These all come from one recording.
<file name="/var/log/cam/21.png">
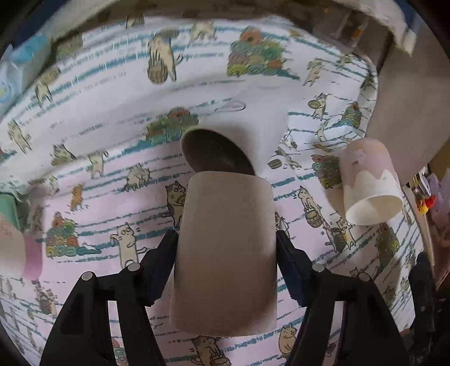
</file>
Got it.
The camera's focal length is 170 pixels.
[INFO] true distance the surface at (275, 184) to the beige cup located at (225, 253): 13.0 centimetres
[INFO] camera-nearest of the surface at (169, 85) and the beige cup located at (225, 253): the beige cup located at (225, 253)
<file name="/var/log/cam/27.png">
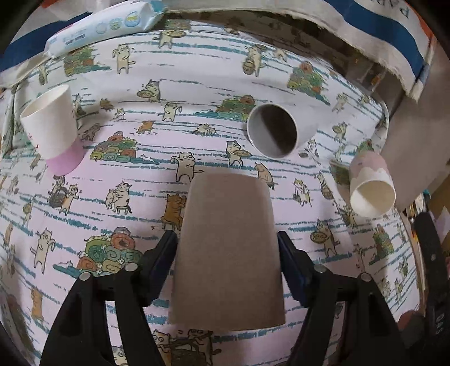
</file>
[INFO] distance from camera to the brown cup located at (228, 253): 9.0 centimetres
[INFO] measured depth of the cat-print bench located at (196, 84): 22.6 centimetres
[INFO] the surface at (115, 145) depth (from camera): 20.7 centimetres
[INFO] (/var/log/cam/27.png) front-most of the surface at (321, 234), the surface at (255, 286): the surface at (255, 286)
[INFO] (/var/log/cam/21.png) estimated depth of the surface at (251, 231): 9.9 centimetres
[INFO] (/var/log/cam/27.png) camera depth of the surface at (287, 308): 12.6 centimetres
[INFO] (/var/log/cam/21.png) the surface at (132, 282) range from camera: 6.2 centimetres
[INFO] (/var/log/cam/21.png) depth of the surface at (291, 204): 18.6 centimetres
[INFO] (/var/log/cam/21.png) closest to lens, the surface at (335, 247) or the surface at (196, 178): the surface at (196, 178)
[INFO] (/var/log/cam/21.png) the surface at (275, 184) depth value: 19.8 centimetres
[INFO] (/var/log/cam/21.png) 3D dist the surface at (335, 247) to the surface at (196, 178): 16.7 centimetres
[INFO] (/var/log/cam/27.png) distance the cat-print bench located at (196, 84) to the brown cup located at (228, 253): 23.8 centimetres
